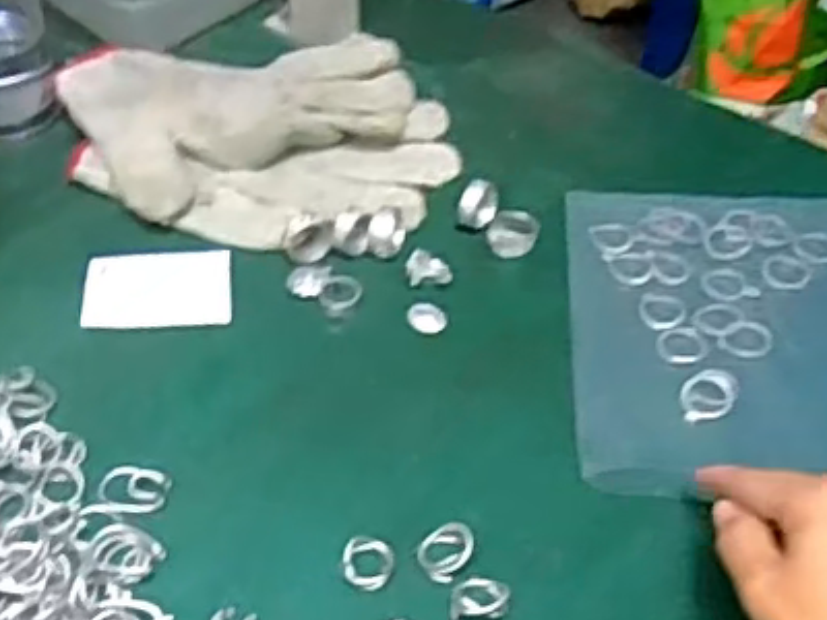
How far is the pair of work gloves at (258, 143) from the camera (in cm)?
64.4
